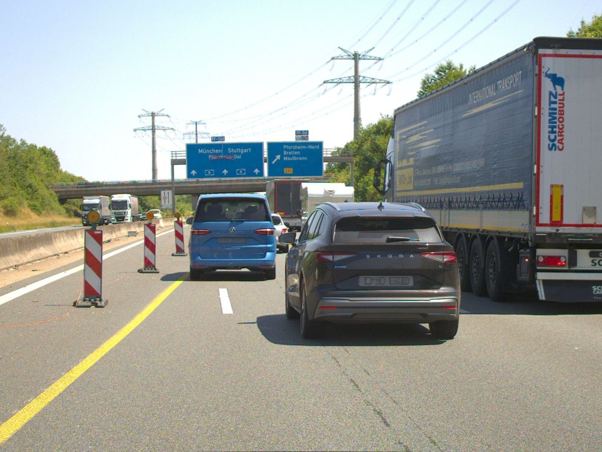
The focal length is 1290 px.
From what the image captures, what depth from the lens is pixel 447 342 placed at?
14.7 meters

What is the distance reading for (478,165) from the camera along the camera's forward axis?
23.7 metres

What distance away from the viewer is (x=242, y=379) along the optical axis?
11.5 meters

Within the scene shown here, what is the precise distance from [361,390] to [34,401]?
8.85 feet

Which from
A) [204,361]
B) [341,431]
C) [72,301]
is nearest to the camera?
[341,431]

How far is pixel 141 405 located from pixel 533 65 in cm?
1141

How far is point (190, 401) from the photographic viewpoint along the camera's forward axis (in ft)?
33.4

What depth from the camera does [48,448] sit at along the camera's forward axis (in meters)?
8.14

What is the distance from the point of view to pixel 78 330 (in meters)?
15.9

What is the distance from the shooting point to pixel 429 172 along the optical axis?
28862 mm

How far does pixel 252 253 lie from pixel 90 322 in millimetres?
10495

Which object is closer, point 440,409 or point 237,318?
point 440,409

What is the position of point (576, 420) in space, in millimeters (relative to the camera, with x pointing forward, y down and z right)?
(9304, 1388, 1986)

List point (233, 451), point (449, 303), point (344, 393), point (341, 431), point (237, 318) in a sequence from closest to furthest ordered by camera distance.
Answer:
point (233, 451)
point (341, 431)
point (344, 393)
point (449, 303)
point (237, 318)

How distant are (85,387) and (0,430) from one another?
2.12 m

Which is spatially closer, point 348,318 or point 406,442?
point 406,442

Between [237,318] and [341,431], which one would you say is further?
[237,318]

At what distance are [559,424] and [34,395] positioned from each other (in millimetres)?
4185

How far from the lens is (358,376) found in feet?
38.3

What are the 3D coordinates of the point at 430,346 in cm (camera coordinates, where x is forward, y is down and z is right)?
(1433, 133, 144)

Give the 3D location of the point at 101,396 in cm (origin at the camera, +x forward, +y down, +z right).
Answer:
(1041, 137, -162)

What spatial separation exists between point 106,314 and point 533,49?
710 cm

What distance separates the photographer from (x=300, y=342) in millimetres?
14745
